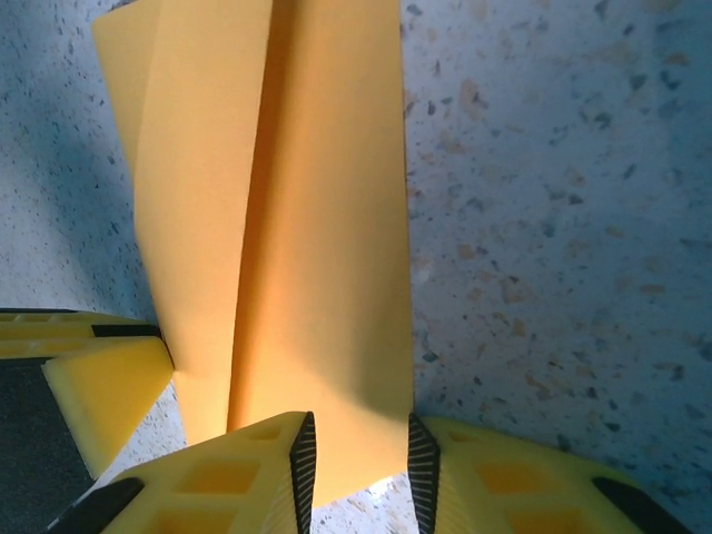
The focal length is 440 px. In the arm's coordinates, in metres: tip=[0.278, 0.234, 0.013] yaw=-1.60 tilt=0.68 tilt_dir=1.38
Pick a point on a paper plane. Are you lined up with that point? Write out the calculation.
Paper plane: at (302, 221)
Going straight down, the gripper lands at: (381, 417)
Gap right in the image: about -0.019 m
Gap up in the image: about 0.042 m
Image right, in the arm's axes = (cos(yaw), sin(yaw)) = (cos(-1.60), sin(-1.60)) = (-0.029, -1.000)
Image up, in the arm's axes = (-sin(yaw), cos(yaw)) = (1.000, -0.029)
Move = gap right * image right + gap up * image up = -0.019 * (-0.029, -1.000) + 0.042 * (1.000, -0.029) = (0.043, 0.018) m
Goal = tip + move = (0.278, 0.234) + (0.043, 0.018) = (0.321, 0.252) m
Distance to move = sqrt(0.043^2 + 0.018^2) = 0.047 m
Lined up (within 0.02 m)? 0.047 >= 0.02, so no
